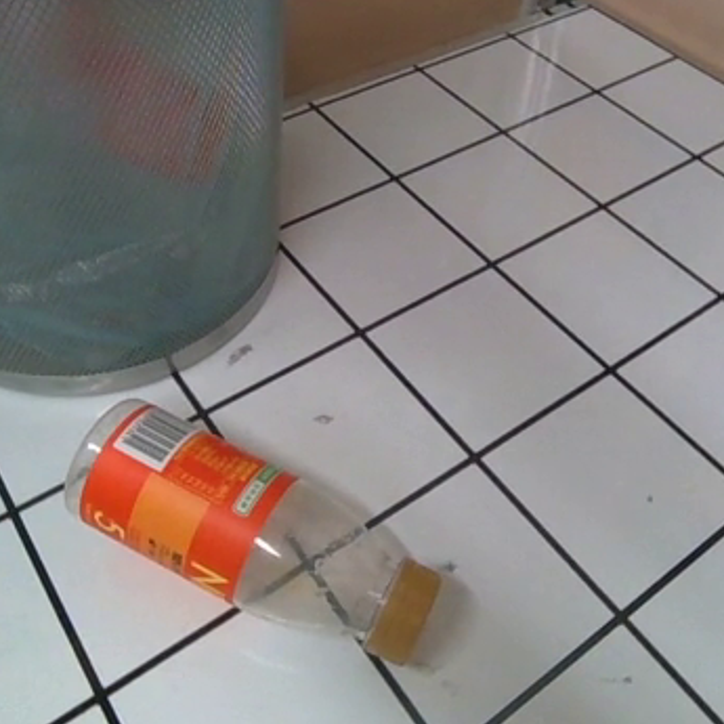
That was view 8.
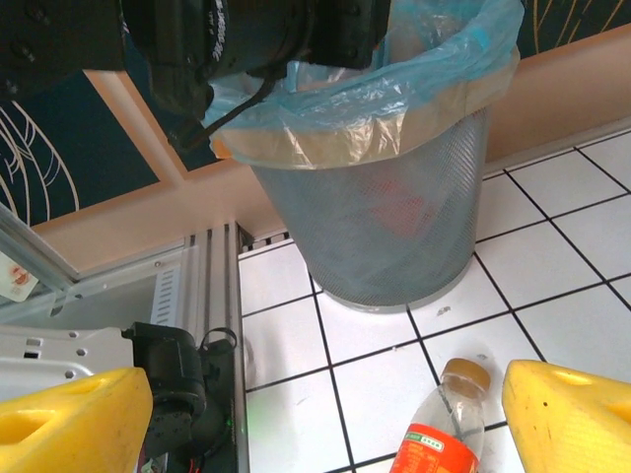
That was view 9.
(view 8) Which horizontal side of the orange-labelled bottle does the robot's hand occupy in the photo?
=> right
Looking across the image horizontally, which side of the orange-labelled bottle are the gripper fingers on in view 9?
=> left
